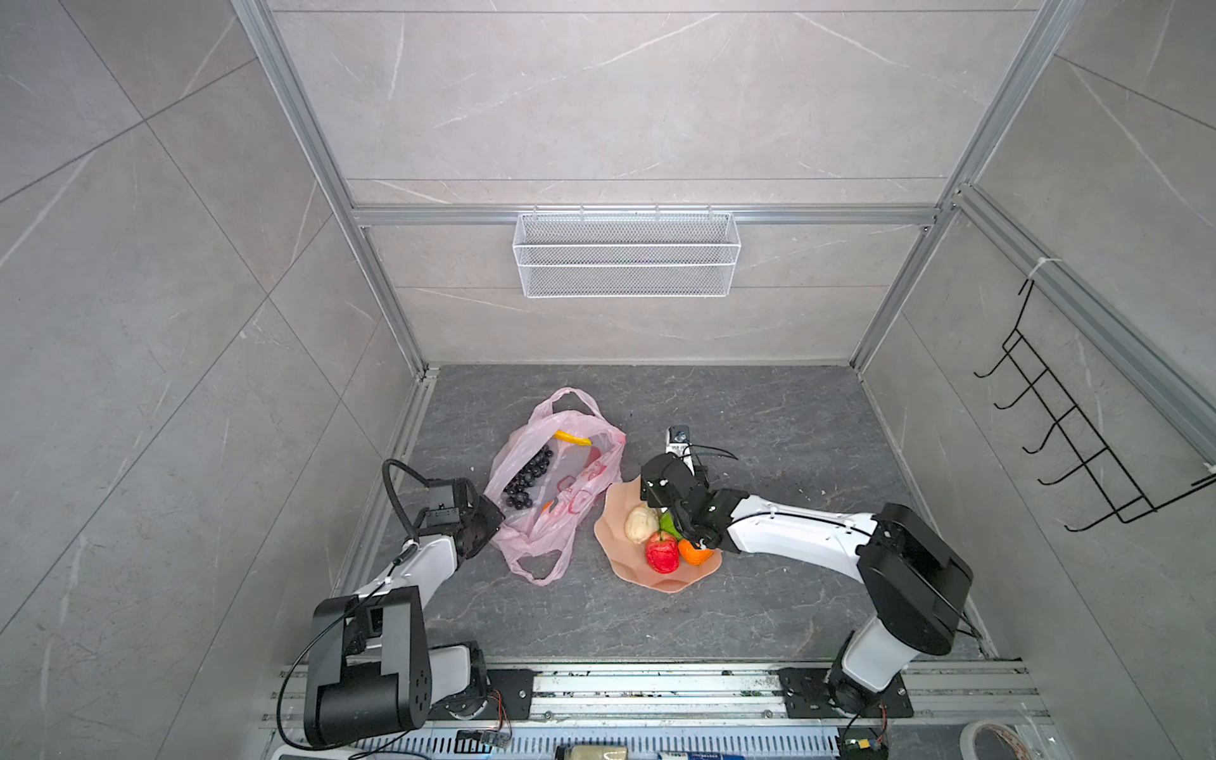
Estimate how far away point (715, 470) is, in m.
1.03
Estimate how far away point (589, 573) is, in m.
0.88
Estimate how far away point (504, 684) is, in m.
0.76
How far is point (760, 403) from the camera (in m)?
1.16
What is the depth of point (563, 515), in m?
0.88
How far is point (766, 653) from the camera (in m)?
0.79
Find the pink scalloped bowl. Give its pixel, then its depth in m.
(627, 557), 0.874 m
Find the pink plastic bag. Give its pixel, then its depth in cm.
(555, 465), 103.6 cm
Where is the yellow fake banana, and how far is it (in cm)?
(586, 441), 104.8 cm
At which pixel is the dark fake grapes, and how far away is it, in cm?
(518, 491), 96.1 cm
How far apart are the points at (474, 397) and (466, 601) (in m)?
0.50
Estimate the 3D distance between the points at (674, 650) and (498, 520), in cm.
38.1
